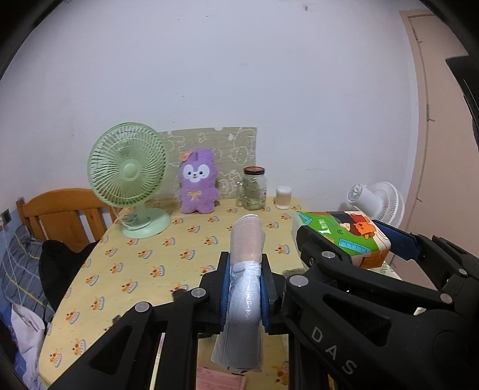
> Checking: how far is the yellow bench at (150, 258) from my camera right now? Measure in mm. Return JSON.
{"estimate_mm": 407}
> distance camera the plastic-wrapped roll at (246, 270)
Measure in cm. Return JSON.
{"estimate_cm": 9.2}
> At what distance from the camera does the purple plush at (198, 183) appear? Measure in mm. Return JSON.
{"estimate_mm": 588}
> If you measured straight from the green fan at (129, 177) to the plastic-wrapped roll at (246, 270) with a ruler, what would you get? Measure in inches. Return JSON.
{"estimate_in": 15.7}
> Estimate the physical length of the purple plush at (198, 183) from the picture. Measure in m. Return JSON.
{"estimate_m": 0.225}
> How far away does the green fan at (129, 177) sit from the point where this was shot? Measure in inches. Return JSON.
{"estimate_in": 14.5}
